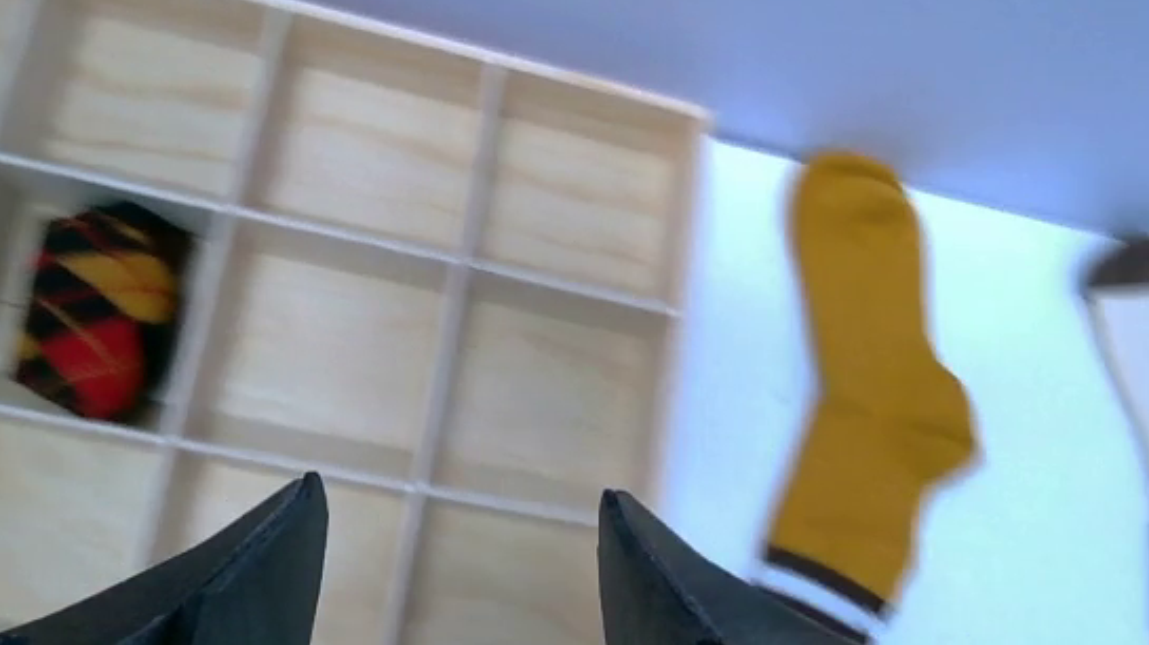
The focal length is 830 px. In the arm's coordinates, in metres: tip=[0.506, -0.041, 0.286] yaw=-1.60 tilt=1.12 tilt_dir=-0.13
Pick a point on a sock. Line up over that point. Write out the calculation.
Sock: at (888, 431)
Spot straight below the gripper: (382, 561)
Gap right in the image ≈ 0.273 m
Gap up in the image ≈ 0.074 m
Image right, in the arm's axes = (cos(yaw), sin(yaw)) = (cos(-1.60), sin(-1.60)) = (-0.029, -1.000)
Image up, in the arm's axes = (-sin(yaw), cos(yaw)) = (1.000, -0.029)
Move = gap right × image right + gap up × image up = 0.273 × (-0.029, -1.000) + 0.074 × (1.000, -0.029) = (0.066, -0.275) m
New position = tip + move = (0.506, -0.041) + (0.066, -0.275) = (0.572, -0.316) m
Length of the move = √(0.066² + (-0.275)²) = 0.283 m
Lined up already (within 0.02 m)? 0.283 ≥ 0.02, so no
